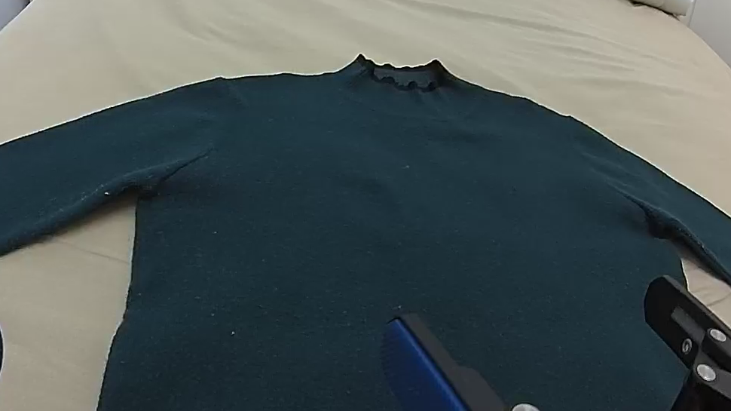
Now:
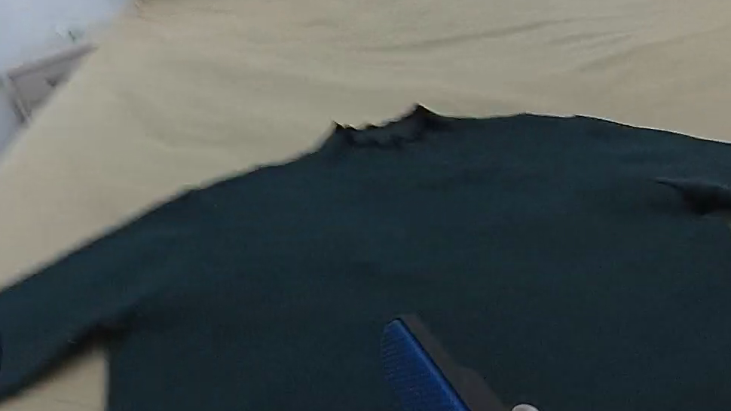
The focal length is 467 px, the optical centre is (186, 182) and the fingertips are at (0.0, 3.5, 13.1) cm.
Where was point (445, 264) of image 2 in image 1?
[443, 203]
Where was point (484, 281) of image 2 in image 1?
[473, 226]
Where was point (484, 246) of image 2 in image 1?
[476, 197]
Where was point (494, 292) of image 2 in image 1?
[481, 237]
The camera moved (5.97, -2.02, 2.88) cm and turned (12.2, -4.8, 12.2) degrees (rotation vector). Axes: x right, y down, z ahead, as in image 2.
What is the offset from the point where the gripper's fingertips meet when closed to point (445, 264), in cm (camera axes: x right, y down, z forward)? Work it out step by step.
Match in image 1: (443, 203)
Lens distortion: large, but it mostly cancels out here
Without the rotation = (443, 203) rotated by (-12.2, 4.8, -12.2) degrees = (512, 244)
Shift in x = 512 - 445 = 67 px
Pixels from centre = 512 - 186 = 326 px
Depth = (focal length * move right - pixels from centre * move ahead) / shift = (467 * 5.97 - 326 * 2.88) / 67 = (2787.99 - 938.88) / 67 = 1849.11 / 67 = 27.6 cm
Right of the camera: about 17.5 cm
Down from the camera: about 5.5 cm
Offset = (right, down, depth) - fingertips = (17.5, 5.5, 27.6) - (0.0, 3.5, 13.1) = (17.5, 2.0, 14.5) cm
Is that point where the fingertips would close? no
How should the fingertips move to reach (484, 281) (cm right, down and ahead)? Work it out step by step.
Match in image 1: (473, 226)
Lens distortion: large, but it mostly cancels out here
Without the rotation = (473, 226) rotated by (-12.2, 4.8, -12.2) degrees = (554, 262)
Shift in x = 554 - 484 = 70 px
Pixels from centre = 554 - 186 = 368 px
Depth = (focal length * move right - pixels from centre * move ahead) / shift = (467 * 5.97 - 368 * 2.88) / 70 = (2787.99 - 1059.84) / 70 = 1728.15 / 70 = 24.7 cm
Right of the camera: about 18.8 cm
Down from the camera: about 6.2 cm
Offset = (right, down, depth) - fingertips = (18.8, 6.2, 24.7) - (0.0, 3.5, 13.1) = (18.8, 2.7, 11.6) cm
Is that point where the fingertips would close? no
